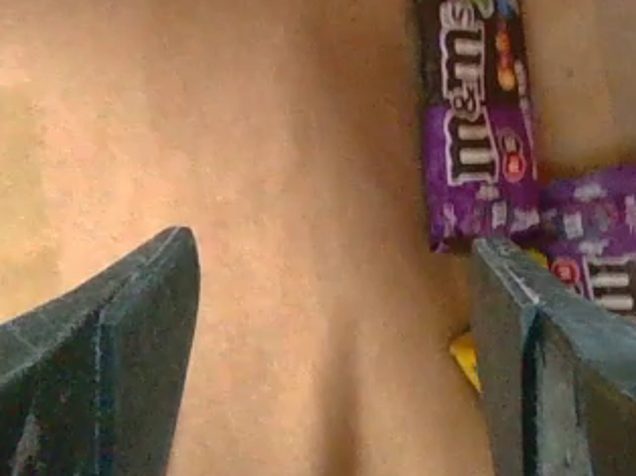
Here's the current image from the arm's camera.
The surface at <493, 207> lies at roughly 31 cm from the camera.
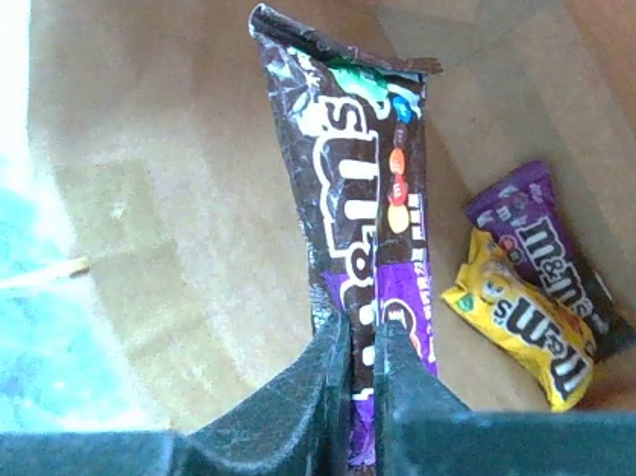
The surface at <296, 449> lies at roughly 7 cm from the camera.
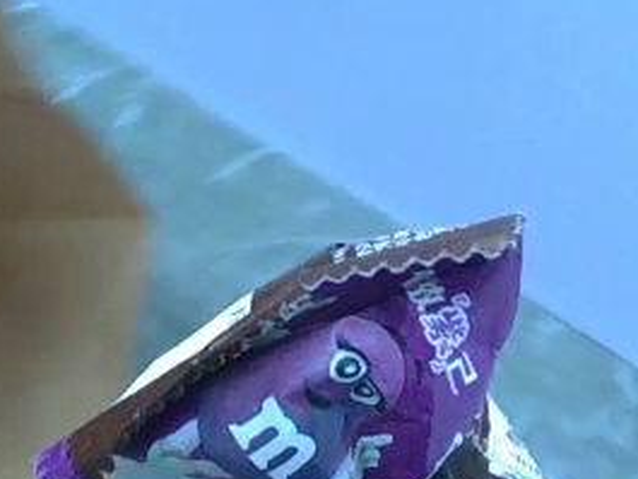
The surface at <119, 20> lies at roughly 66 cm from the camera.
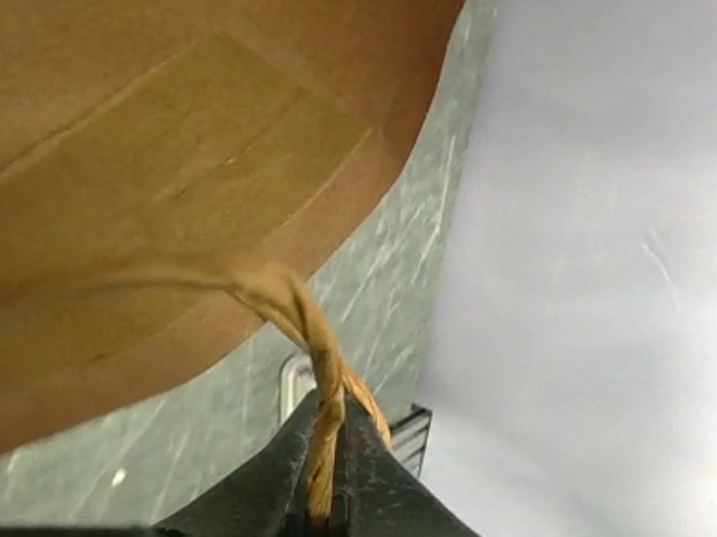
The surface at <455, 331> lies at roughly 83 cm from the camera.
